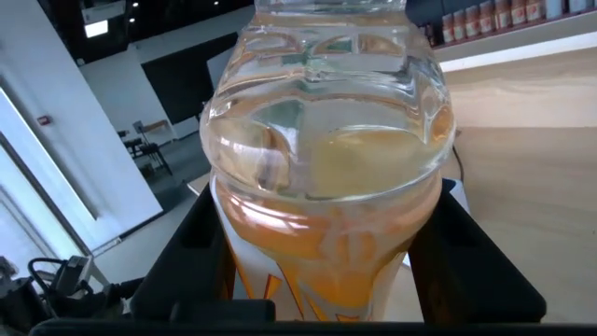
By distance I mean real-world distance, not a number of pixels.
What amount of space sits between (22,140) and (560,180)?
3.442m

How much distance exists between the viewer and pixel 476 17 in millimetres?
1772

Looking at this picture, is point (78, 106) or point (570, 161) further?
point (78, 106)

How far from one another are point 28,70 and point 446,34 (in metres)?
3.274

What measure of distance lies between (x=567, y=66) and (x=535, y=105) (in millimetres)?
83

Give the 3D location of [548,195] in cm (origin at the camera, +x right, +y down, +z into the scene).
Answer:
(33.8, 3.7, 41.4)

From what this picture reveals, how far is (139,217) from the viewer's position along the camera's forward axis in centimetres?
310.6

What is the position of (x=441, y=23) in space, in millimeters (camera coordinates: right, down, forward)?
(915, -925, 1949)

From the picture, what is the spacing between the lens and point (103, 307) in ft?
1.653

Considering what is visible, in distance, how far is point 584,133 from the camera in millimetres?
505

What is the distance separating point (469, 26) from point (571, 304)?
1.973 m

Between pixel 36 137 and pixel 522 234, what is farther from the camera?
pixel 36 137

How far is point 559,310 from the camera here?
28.4 cm

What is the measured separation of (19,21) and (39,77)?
458 mm

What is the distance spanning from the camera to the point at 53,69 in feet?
8.631

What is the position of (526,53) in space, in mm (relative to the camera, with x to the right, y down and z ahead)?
(336, -169, 450)

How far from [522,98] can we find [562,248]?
1.170 feet

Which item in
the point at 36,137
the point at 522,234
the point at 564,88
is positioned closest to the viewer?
the point at 522,234

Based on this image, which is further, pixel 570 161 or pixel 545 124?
pixel 545 124

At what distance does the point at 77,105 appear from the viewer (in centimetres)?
272.7

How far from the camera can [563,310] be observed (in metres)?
0.282

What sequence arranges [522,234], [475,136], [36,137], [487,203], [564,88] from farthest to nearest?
[36,137]
[475,136]
[564,88]
[487,203]
[522,234]

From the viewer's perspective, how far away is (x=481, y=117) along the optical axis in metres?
0.663
